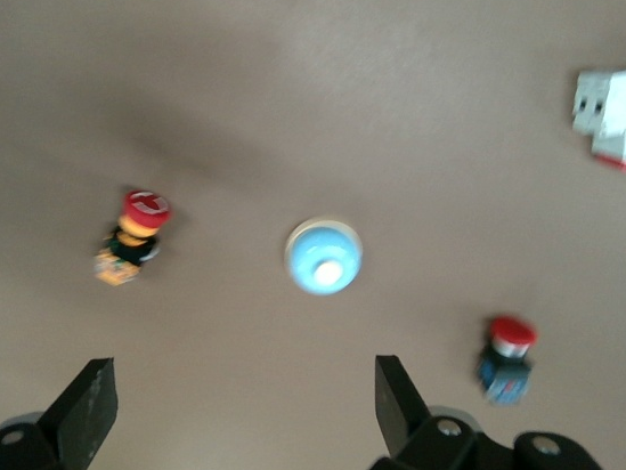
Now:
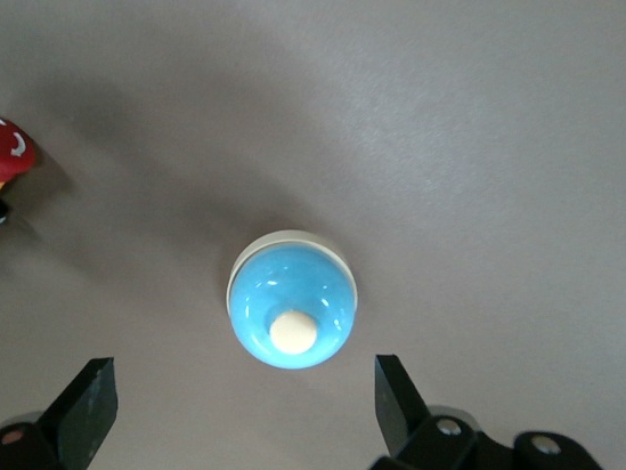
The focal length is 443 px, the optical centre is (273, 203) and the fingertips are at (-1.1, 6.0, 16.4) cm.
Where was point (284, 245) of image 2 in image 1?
[313, 229]
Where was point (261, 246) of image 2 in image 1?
[301, 231]
